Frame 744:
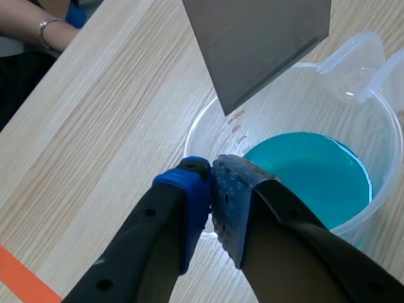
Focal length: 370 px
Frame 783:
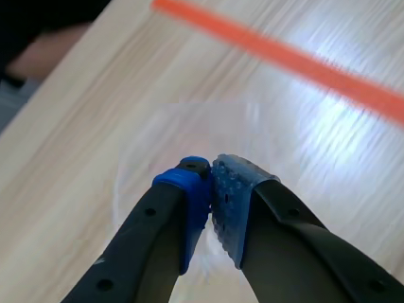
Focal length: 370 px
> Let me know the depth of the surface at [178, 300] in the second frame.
259 mm
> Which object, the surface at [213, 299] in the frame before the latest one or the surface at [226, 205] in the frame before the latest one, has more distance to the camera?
The surface at [213, 299] in the frame before the latest one
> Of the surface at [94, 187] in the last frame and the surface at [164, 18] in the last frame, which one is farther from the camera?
The surface at [164, 18] in the last frame
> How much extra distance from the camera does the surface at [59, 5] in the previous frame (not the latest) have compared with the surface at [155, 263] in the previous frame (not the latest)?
1043 mm
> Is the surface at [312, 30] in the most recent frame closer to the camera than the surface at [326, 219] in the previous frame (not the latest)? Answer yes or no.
No
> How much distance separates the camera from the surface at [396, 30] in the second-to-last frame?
282 mm
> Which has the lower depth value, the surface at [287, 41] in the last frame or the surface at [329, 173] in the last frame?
The surface at [329, 173] in the last frame
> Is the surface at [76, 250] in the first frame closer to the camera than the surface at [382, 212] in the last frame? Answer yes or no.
No
